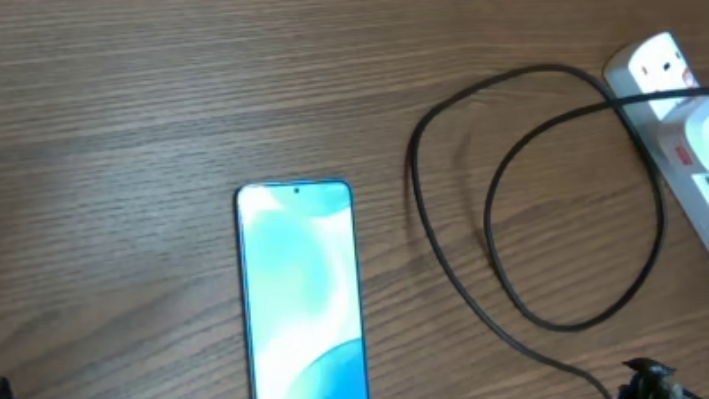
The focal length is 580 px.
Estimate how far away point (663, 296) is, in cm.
47.9
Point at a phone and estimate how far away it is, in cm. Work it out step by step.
Position in the image: (292, 213)
Edge pixels: (246, 316), (361, 306)
Size in pixels = sqrt((361 - 246)^2 + (316 - 306)^2) = 115 px
Real size: about 7.4 cm
Distance from the camera = focal length * real size / size in pixels = 580 * 7.4 / 115 = 37.3 cm
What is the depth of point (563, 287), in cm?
44.2
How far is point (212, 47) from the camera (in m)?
0.356
